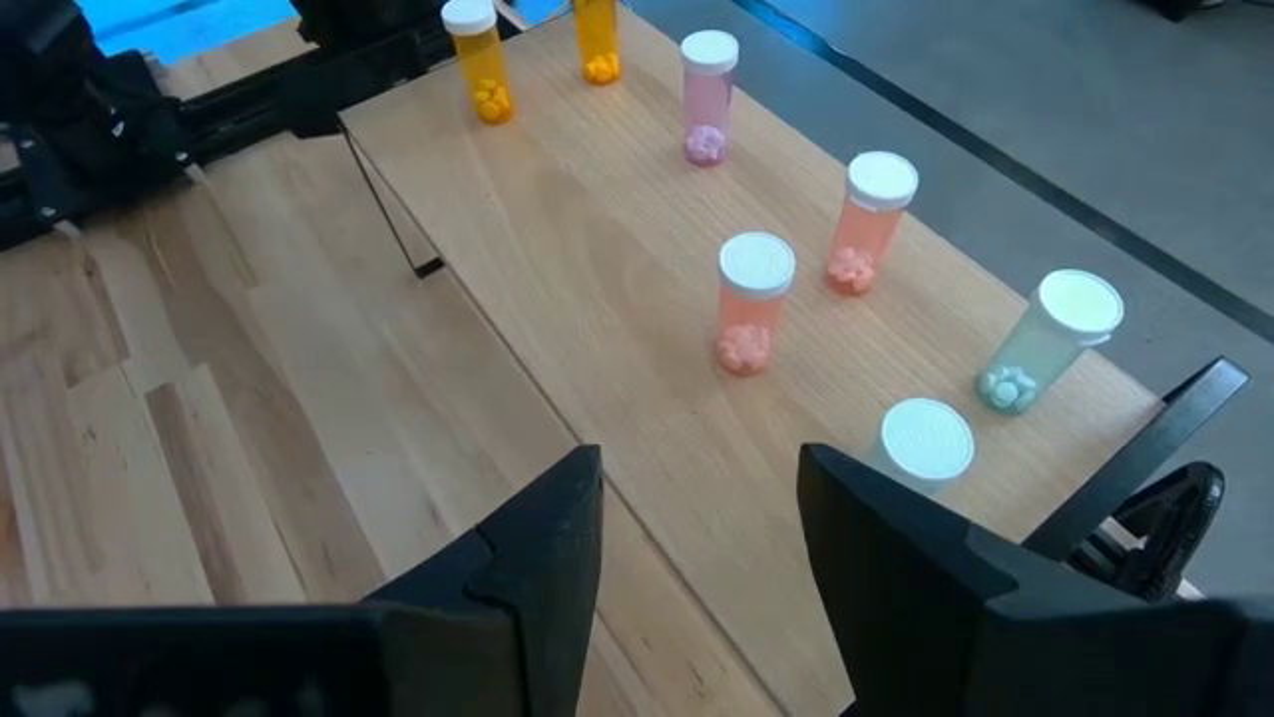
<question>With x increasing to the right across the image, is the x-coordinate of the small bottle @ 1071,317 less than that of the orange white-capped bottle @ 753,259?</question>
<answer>no</answer>
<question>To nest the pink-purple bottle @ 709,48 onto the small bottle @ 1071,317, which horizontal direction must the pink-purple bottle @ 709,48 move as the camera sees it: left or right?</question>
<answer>right</answer>
